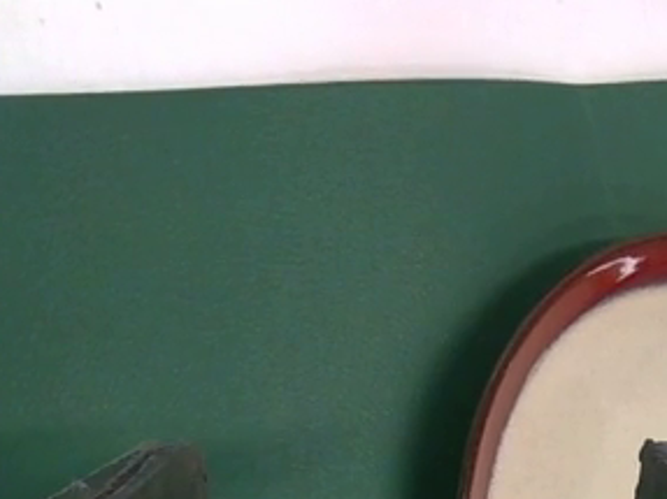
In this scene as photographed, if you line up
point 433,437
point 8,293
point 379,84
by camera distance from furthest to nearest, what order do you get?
point 379,84, point 433,437, point 8,293

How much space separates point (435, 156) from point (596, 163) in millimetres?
63

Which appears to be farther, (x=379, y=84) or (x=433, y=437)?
(x=379, y=84)

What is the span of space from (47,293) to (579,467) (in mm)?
159

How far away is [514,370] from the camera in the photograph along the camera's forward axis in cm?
25.6

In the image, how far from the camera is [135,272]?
24.6cm

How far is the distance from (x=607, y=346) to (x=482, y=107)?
8.8cm

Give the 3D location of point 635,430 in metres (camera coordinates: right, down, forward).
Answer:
(0.096, 0.057, 0.277)

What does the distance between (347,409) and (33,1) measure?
0.454 ft

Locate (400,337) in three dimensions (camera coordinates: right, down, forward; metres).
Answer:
(0.020, 0.026, 0.267)

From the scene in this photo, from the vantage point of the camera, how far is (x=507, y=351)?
25.4cm

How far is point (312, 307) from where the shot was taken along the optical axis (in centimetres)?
26.0

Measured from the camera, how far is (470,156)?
294 mm

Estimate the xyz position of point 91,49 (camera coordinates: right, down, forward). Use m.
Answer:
(-0.065, -0.053, 0.260)

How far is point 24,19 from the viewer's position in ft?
0.837

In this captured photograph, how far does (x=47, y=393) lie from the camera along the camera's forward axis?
0.229m

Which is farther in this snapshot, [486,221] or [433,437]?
[486,221]

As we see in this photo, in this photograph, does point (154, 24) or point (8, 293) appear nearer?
point (8, 293)

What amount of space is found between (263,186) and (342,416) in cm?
6.9

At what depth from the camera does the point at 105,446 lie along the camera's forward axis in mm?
230

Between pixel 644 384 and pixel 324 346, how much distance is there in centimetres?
10.7

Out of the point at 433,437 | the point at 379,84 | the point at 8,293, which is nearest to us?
the point at 8,293

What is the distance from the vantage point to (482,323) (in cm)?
27.9
